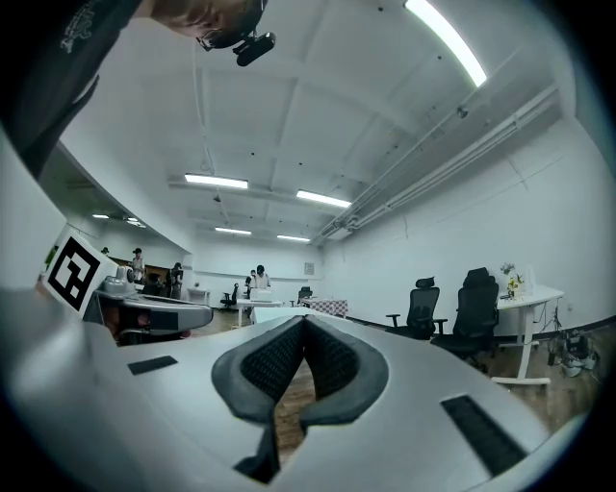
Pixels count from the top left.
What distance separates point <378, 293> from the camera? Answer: 3.42 m from the camera.
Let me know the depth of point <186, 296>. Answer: Looks like 4.31 m.
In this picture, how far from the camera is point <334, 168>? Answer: 3.13 m.
